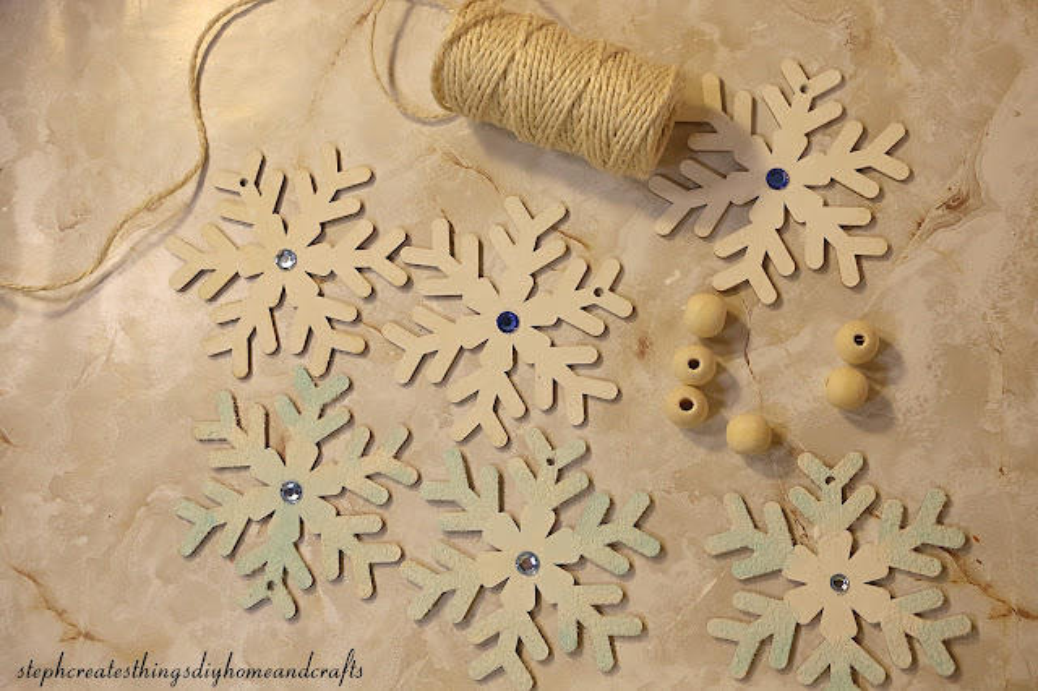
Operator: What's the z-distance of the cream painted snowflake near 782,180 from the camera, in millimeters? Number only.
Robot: 575
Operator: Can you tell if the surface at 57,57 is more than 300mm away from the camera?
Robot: yep
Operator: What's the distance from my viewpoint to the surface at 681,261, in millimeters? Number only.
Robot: 580
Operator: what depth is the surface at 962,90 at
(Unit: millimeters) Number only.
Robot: 571
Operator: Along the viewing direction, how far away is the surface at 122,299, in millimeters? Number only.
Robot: 619
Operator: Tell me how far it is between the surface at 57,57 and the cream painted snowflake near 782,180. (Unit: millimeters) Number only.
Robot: 299
